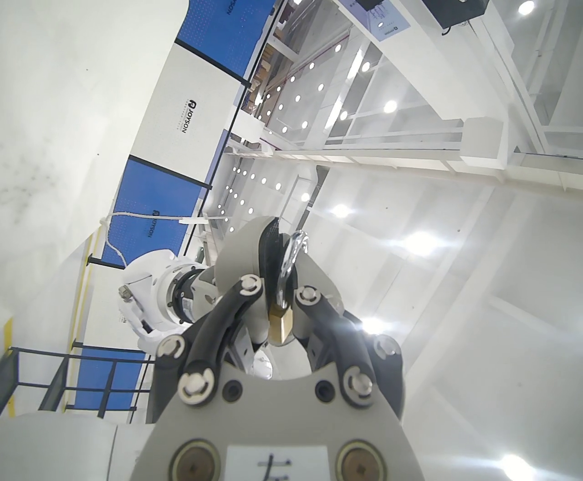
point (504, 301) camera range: 227.0 cm
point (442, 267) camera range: 274.3 cm
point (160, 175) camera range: 230.5 cm
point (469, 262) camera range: 262.0 cm
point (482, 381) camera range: 217.8 cm
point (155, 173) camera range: 227.8 cm
